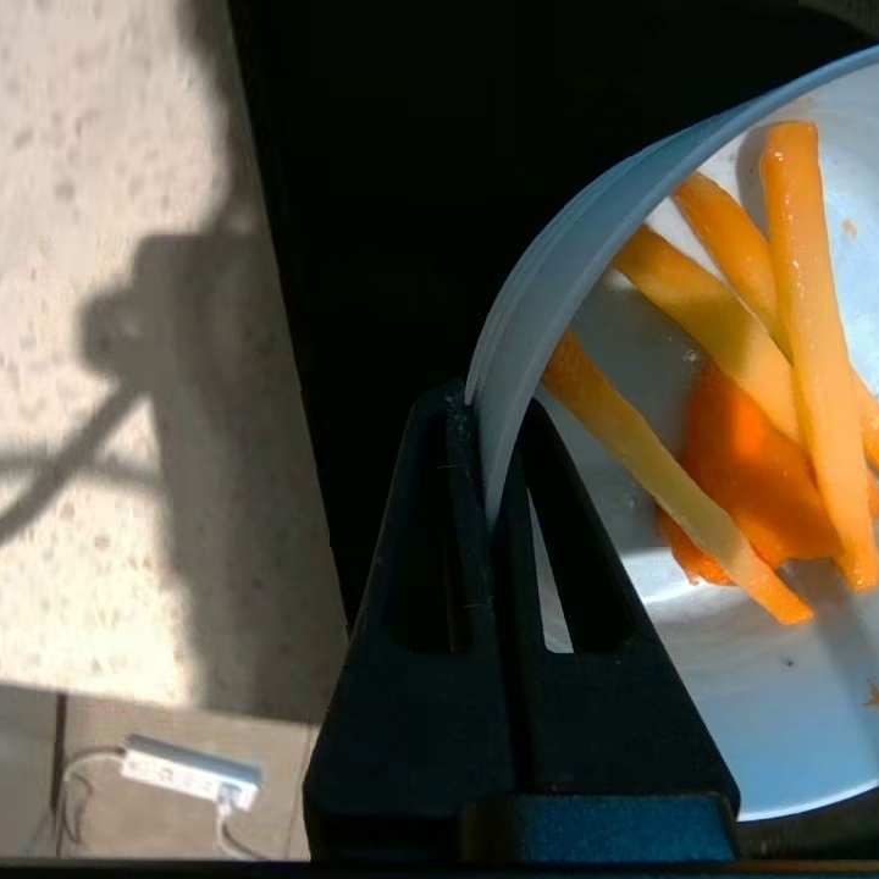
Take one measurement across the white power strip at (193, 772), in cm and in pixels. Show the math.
Actual span ≈ 20.6 cm
Endpoints: (124, 754), (257, 790)
Span in the image = √((257 - 124)² + (790 - 754)²) = 138 px
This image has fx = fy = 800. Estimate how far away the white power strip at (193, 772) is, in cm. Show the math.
Distance = focal length × actual span / span in the image = 800 × 20.6 / 138 = 119.4 cm
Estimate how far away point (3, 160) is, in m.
0.17
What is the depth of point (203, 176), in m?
0.17
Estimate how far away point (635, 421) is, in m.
0.14
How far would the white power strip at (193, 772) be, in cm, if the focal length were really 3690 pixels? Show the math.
Distance = focal length × actual span / span in the image = 3690 × 20.6 / 138 = 550.8 cm
